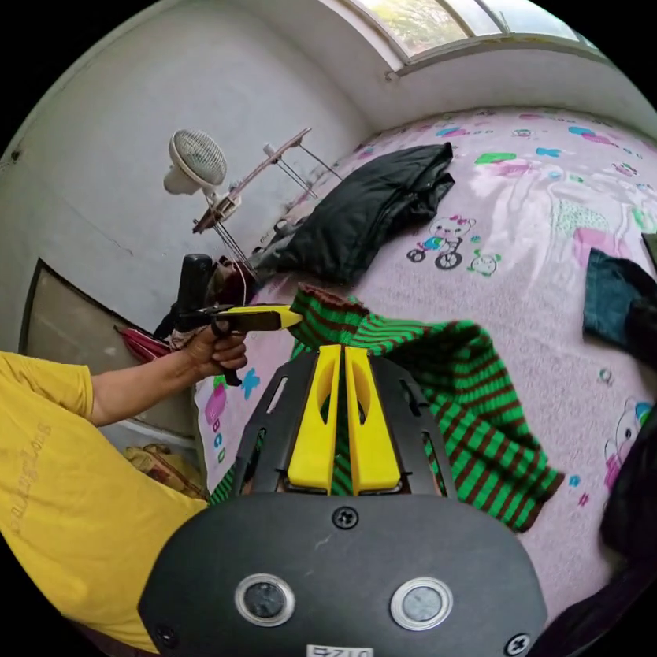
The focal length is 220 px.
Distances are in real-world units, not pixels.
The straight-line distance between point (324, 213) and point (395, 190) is 195 millimetres.
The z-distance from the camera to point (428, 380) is 253 millimetres.
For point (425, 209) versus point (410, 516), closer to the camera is point (410, 516).
